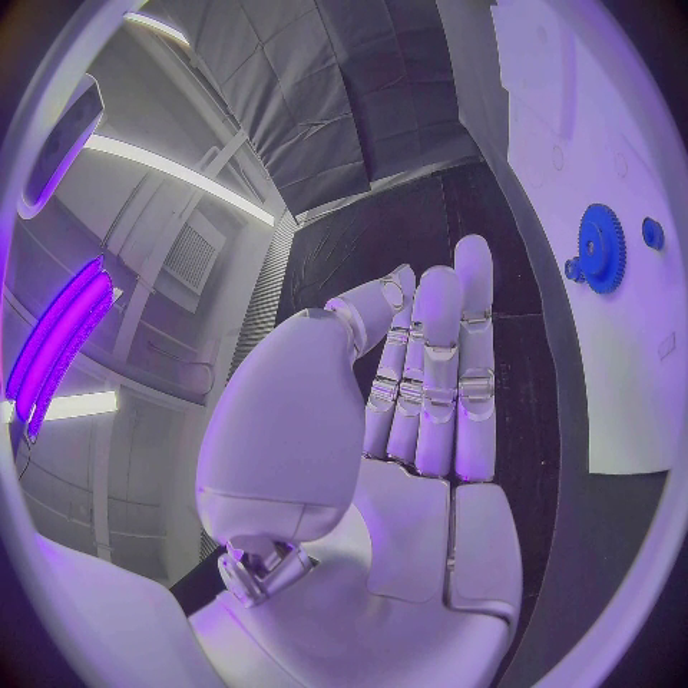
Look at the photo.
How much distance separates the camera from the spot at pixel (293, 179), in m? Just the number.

1.160

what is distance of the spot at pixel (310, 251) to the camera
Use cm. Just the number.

123.6

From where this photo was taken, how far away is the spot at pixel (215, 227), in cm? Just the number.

167.7

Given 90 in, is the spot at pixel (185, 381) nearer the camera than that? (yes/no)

Yes

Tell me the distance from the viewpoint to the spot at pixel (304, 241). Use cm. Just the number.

132.3

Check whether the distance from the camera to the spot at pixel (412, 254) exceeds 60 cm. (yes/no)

Yes

